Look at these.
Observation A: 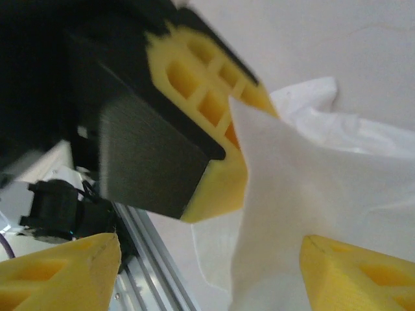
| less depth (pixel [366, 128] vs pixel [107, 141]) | pixel [107, 141] |
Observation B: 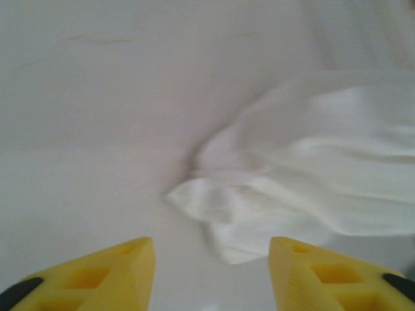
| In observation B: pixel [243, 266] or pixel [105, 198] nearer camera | pixel [105, 198] |
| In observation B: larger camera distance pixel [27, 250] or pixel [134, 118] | pixel [134, 118] |
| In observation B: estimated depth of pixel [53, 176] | 8.6 inches |
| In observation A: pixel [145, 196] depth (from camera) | 3.3 inches |
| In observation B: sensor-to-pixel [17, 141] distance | 8.2 inches |
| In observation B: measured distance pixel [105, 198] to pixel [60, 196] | 1.5 inches |
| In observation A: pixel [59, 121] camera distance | 3.3 inches |
